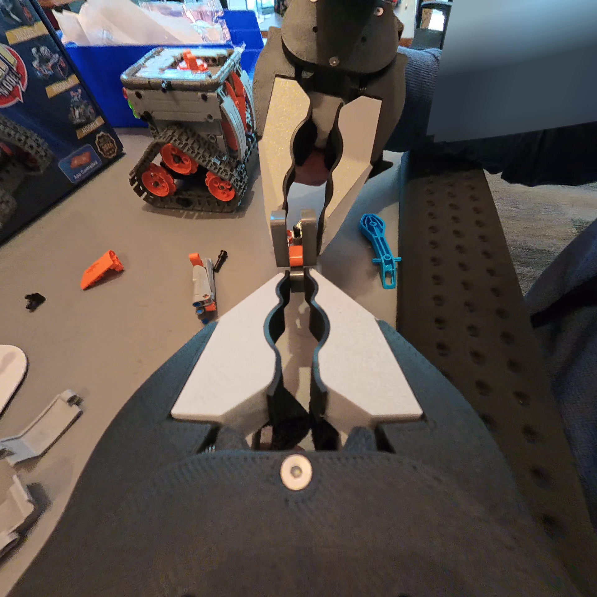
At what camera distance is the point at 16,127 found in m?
0.26

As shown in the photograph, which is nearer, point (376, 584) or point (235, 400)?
point (376, 584)

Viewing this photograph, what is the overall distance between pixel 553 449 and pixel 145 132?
1.993ft

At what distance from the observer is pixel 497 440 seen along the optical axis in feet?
0.49

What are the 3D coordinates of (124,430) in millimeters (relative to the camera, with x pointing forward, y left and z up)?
(60, 42, -32)

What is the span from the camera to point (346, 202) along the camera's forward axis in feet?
0.51

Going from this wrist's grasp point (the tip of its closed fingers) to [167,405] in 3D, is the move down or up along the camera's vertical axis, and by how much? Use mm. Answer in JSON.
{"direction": "down", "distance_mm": 43}

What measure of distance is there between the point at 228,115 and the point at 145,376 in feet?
0.81

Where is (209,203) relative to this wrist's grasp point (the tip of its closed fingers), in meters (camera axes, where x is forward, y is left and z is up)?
(0.155, 0.109, 0.101)

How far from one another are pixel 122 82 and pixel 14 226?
20.2 cm

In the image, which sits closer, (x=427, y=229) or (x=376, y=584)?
(x=376, y=584)

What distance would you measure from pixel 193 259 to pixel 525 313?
281 mm

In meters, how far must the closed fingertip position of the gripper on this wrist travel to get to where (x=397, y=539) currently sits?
0.12

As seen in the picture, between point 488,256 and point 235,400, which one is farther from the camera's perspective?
point 488,256

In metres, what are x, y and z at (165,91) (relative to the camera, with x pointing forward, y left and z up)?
(0.225, 0.119, 0.185)

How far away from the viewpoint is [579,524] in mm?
128

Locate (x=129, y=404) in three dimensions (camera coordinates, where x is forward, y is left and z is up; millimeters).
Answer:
(66, 44, -28)

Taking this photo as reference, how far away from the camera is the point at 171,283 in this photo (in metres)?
0.24

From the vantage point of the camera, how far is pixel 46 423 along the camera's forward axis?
17.5cm

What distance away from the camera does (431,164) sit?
308mm

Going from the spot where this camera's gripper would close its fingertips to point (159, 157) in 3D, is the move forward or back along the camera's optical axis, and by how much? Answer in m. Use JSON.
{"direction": "forward", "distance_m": 0.231}

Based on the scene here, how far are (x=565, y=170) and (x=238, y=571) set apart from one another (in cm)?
42.7

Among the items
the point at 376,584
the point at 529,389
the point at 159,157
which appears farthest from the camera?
the point at 159,157

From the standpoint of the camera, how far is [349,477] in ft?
0.16

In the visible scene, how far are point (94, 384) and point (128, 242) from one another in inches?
6.12

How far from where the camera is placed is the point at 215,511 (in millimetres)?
44

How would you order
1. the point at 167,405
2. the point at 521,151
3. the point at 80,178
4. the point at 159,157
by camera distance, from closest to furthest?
the point at 167,405 → the point at 521,151 → the point at 80,178 → the point at 159,157
